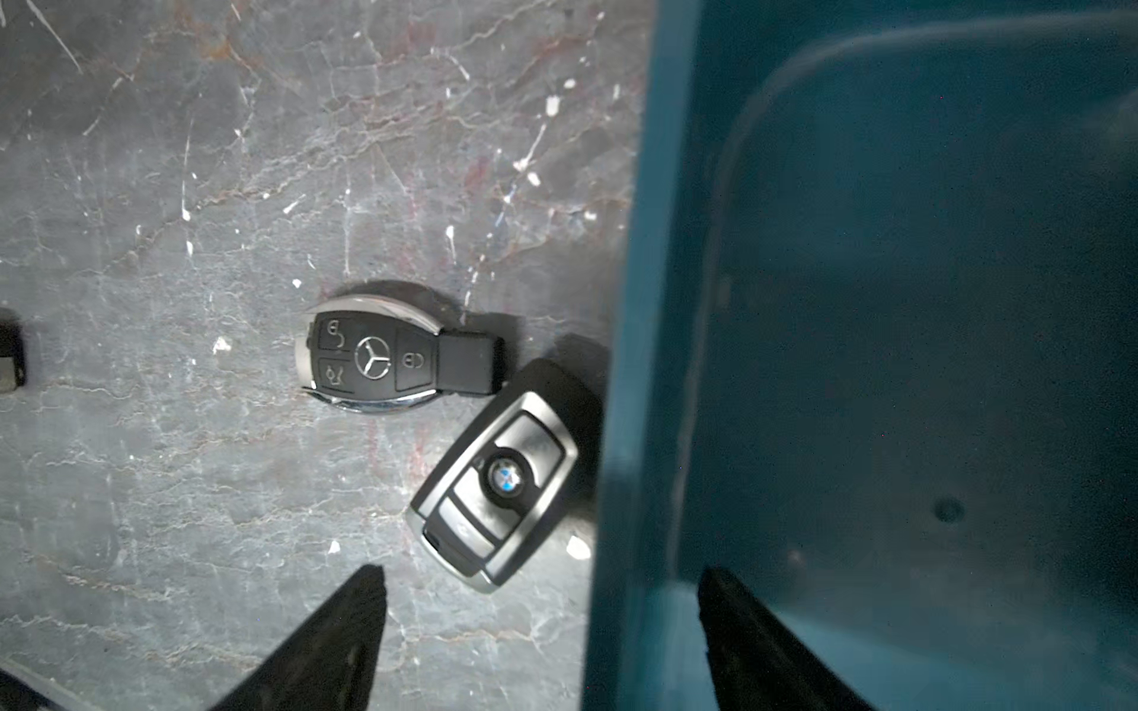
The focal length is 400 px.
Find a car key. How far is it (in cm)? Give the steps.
Position in the image: (492, 502)
Edge pixels: (440, 562), (585, 388)
Size in pixels = sqrt((585 - 440)^2 + (562 - 388)^2) = 226 px
Real size: about 6.7 cm
Distance from the camera = focal length * real size / size in pixels = 400 * 6.7 / 226 = 11.9 cm
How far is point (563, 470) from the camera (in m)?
0.11
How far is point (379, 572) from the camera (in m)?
0.09
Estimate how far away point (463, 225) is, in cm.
13.0
